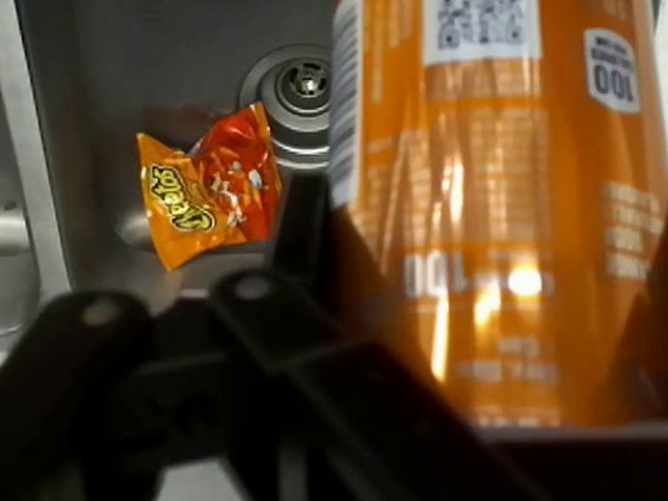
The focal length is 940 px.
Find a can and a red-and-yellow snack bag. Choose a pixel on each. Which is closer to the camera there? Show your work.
Can: pixel (499, 180), depth: about 13.4 cm
Red-and-yellow snack bag: pixel (208, 185), depth: about 77.9 cm
Compare the depths: 13.4 < 77.9
Answer: can
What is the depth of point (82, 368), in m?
0.11
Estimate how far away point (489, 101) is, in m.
0.14
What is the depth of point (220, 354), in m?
0.12
